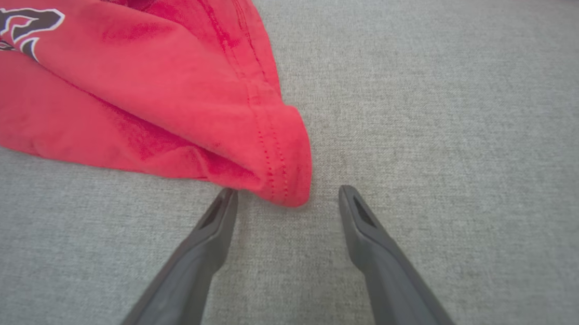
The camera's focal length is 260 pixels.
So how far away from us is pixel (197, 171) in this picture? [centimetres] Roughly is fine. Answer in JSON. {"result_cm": 12}
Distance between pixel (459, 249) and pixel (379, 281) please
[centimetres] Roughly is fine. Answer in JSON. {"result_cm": 5}
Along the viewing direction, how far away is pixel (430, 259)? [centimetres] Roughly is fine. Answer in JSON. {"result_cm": 9}
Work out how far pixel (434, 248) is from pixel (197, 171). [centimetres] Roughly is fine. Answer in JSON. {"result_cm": 11}
